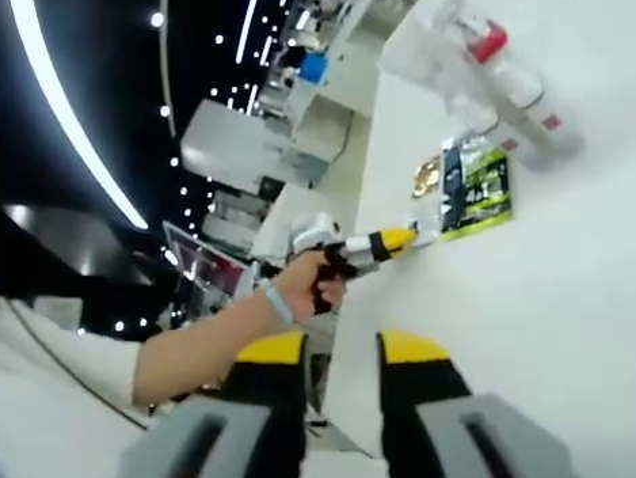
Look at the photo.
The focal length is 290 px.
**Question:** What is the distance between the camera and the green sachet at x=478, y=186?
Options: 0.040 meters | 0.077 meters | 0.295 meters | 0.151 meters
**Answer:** 0.295 meters

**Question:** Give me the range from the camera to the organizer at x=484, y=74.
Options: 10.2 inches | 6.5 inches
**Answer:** 6.5 inches

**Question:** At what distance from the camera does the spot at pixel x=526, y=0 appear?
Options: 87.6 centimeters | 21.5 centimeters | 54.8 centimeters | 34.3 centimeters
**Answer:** 21.5 centimeters

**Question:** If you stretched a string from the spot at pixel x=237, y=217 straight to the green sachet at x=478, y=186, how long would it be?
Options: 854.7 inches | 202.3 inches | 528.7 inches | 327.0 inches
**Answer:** 202.3 inches

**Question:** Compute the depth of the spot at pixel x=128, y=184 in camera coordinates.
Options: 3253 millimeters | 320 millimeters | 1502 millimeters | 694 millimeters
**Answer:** 3253 millimeters

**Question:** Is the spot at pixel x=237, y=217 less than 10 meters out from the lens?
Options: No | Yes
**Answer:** Yes

